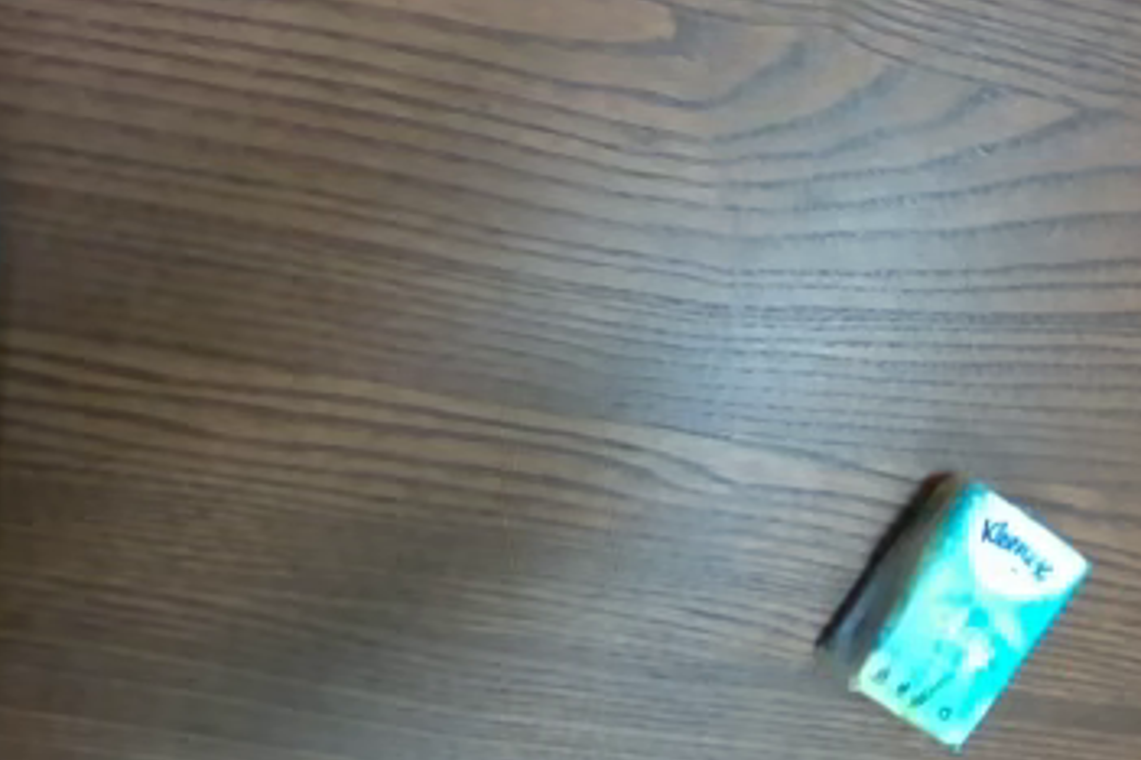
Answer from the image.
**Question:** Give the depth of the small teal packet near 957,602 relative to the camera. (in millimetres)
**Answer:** 324

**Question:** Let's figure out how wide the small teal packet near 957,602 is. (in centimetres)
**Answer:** 5.5

